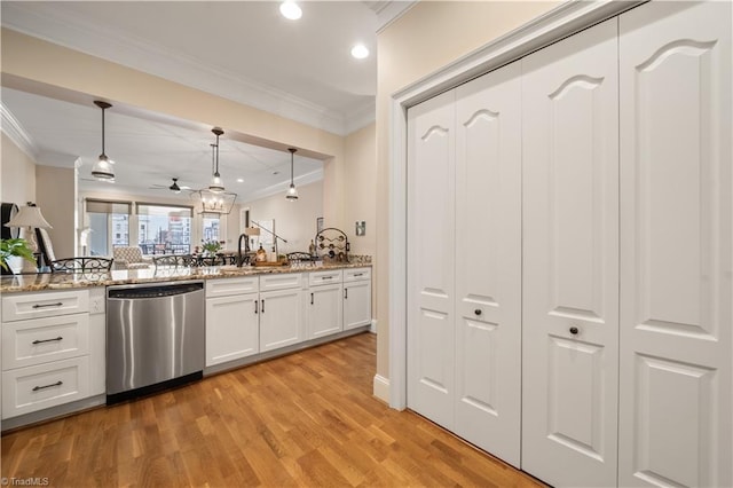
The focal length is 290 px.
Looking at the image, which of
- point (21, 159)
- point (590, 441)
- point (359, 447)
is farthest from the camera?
point (21, 159)

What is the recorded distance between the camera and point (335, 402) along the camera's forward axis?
2197mm

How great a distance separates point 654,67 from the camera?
1152 millimetres

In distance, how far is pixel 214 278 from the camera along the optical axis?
2643mm

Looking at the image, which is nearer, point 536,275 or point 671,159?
point 671,159

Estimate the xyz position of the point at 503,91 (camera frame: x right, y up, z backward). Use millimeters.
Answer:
(740, 827, -1590)

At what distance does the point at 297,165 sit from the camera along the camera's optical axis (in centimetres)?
642

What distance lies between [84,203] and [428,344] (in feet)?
35.3

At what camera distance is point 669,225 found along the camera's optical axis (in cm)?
113

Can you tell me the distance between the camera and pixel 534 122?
147cm

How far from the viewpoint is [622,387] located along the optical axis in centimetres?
123

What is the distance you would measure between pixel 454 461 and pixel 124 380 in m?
2.37

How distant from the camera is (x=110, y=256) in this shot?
8875 mm

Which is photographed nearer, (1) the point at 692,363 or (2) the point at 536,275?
(1) the point at 692,363

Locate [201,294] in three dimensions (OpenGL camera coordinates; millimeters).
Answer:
(-1444, -445, -2564)

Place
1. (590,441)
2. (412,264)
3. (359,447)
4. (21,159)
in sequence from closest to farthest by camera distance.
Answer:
1. (590,441)
2. (359,447)
3. (412,264)
4. (21,159)

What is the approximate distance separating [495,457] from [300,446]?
1099mm

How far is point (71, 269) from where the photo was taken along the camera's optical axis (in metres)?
3.12

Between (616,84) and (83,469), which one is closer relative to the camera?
(616,84)

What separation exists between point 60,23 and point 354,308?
373cm

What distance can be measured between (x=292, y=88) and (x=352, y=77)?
2.43 feet

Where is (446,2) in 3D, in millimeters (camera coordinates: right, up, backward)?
(485, 1470, -1792)

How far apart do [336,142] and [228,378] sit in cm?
326
